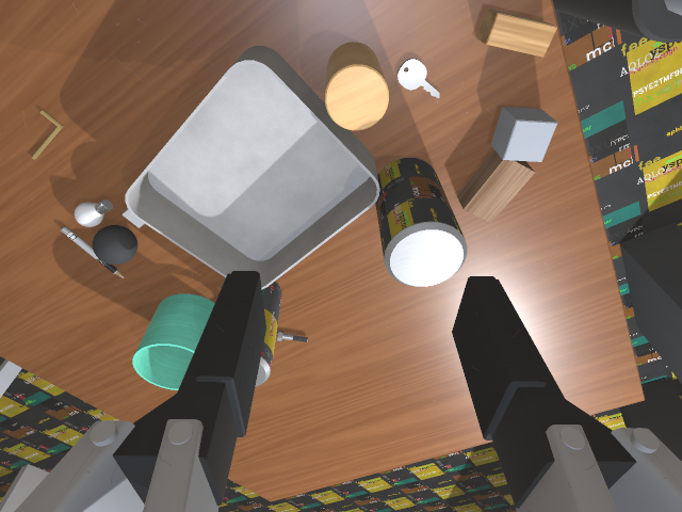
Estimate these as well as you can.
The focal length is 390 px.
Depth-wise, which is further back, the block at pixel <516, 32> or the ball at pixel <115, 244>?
The ball.

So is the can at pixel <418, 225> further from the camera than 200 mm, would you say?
Yes.

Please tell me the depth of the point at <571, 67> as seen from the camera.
996 mm.

